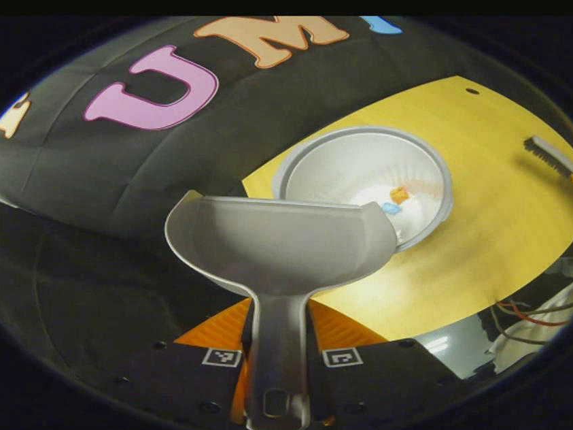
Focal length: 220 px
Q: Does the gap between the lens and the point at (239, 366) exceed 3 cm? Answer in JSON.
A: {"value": true}
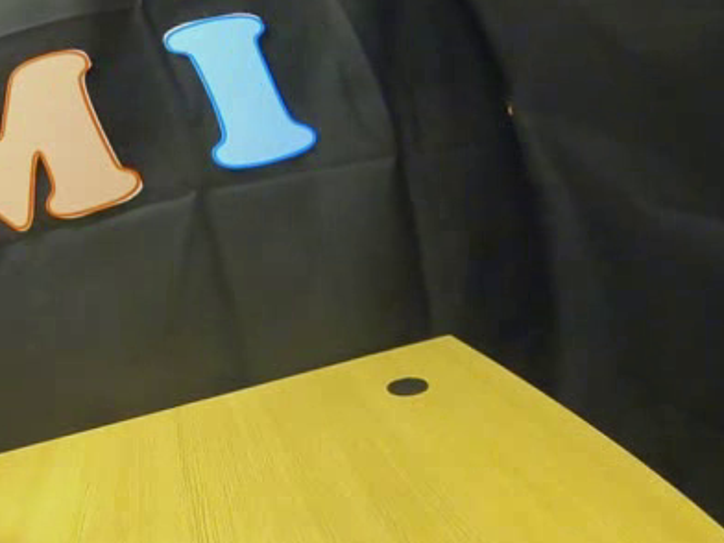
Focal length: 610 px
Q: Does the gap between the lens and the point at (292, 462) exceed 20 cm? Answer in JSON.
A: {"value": true}
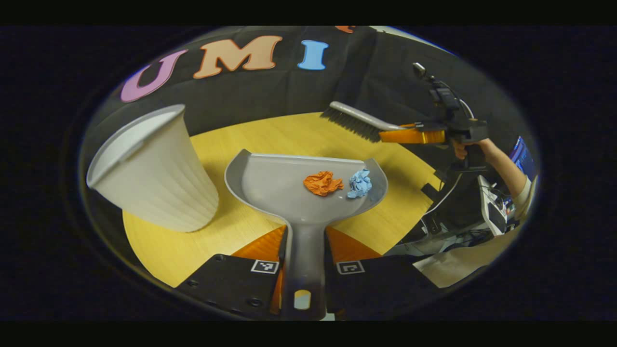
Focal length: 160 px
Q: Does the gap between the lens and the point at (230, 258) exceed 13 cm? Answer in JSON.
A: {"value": false}
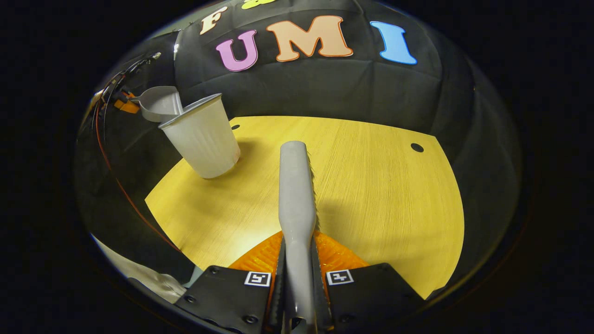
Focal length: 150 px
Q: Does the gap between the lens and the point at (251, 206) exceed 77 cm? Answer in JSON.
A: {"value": false}
